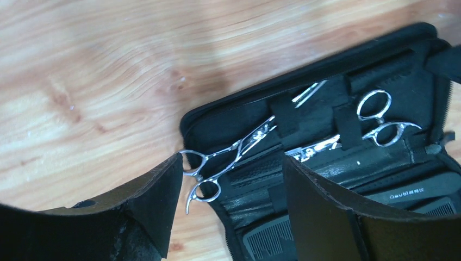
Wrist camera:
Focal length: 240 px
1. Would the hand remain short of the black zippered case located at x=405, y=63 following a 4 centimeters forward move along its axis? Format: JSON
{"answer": true}
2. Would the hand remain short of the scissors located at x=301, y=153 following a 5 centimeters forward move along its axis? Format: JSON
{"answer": false}
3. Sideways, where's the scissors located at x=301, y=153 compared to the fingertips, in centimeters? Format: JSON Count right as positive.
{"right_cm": 5.9}
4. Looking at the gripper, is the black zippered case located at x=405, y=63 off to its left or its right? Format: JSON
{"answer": "right"}
